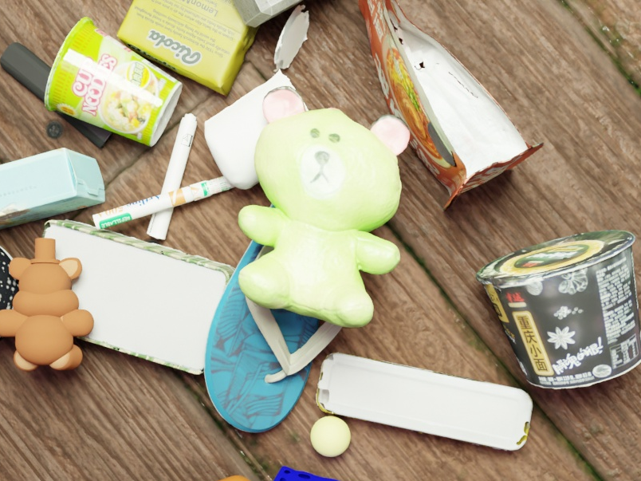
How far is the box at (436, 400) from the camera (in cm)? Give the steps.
Edges: (319, 379), (530, 421)
Physical size parallel to the image plane ≈ 21.4 cm
Apparent size = √((530 − 319)² + (421 − 379)²) = 215 px
Focal length ≈ 730 px
Depth = focal length × physical size ÷ apparent size = 730 × 21.4 ÷ 215 = 72.7 cm
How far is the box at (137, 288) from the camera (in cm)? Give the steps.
Edges: (43, 232), (226, 287)
Physical size parallel to the image plane ≈ 19.7 cm
Apparent size = √((226 − 43)² + (287 − 232)²) = 191 px
Depth = focal length × physical size ÷ apparent size = 730 × 19.7 ÷ 191 = 75.3 cm
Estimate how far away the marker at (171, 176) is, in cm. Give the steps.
Edges: (190, 113), (154, 239)
Physical size parallel to the image plane ≈ 13.6 cm
Apparent size = √((190 − 154)² + (239 − 113)²) = 131 px
Depth = focal length × physical size ÷ apparent size = 730 × 13.6 ÷ 131 = 75.8 cm
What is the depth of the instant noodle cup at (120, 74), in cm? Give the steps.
Edges: (55, 58), (173, 112)
Physical size parallel to the image plane ≈ 12.8 cm
Apparent size = √((173 − 55)² + (112 − 58)²) = 130 px
Depth = focal length × physical size ÷ apparent size = 730 × 12.8 ÷ 130 = 71.9 cm
